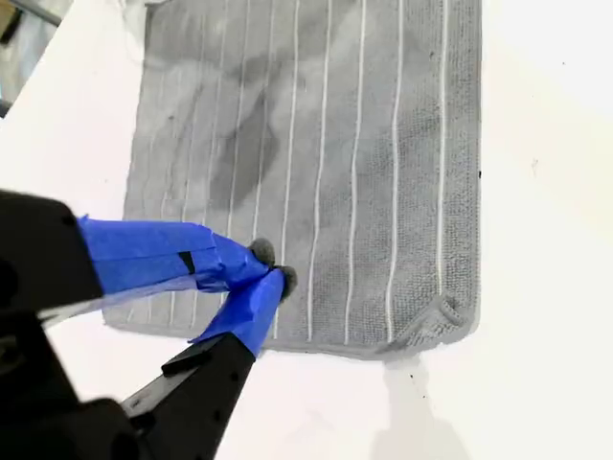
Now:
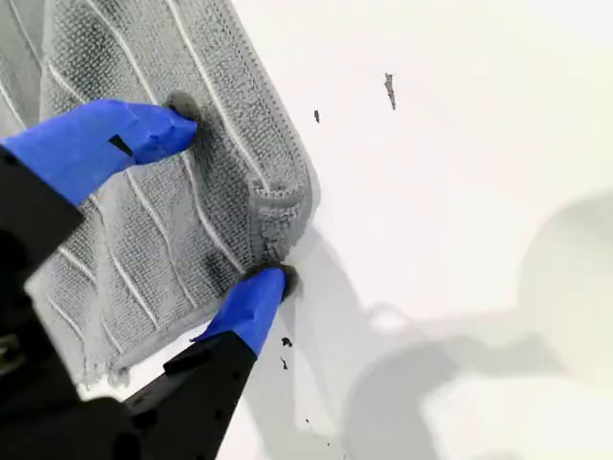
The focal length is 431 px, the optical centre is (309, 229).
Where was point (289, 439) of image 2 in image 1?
[388, 413]
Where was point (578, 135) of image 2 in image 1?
out of view
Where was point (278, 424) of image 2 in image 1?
[382, 399]
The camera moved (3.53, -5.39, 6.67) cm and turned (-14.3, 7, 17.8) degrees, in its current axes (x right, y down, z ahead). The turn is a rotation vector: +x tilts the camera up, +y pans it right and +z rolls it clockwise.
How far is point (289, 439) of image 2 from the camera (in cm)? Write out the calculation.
Same point in image 1: (388, 413)
Lens distortion: small
Corrected for the turn = (388, 413) rotated by (14.3, -7, -17.8) degrees = (364, 273)
Shift in y = 273 − 439 = -166 px
Pixels from centre = 273 − 229 = 44 px
Depth = (focal length × move down − pixels from centre × move ahead) / shift = (431 × (-5.39) − 44 × 6.67) / (-166) = (-2323.09 − 293.48) / (-166) = -2616.57 / (-166) = 15.8 cm
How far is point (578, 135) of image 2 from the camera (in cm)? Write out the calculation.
Same point in image 1: out of view, so can't triangulate
Estimated depth ≈ 9.7 cm
